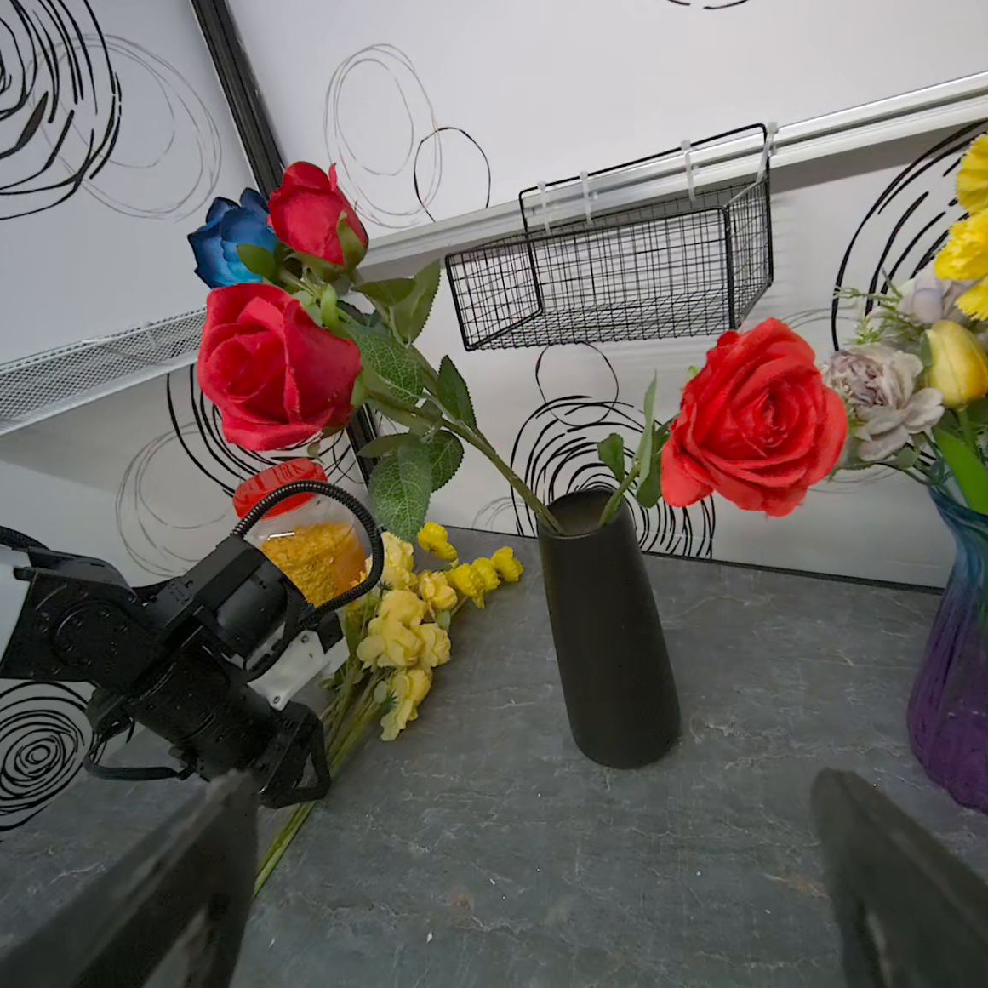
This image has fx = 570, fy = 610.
1. To touch the blue rose at (238,224) and then the vase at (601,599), should the gripper travel to the left or right?
right
2. Mirror the photo across its vertical centre line. From the blue rose at (238,224), which way is the vase now, left or right?
left
3. If the gripper ignored the item closer to the image's bottom edge, which of the vase or the blue rose at (238,224) would it pick?
the blue rose
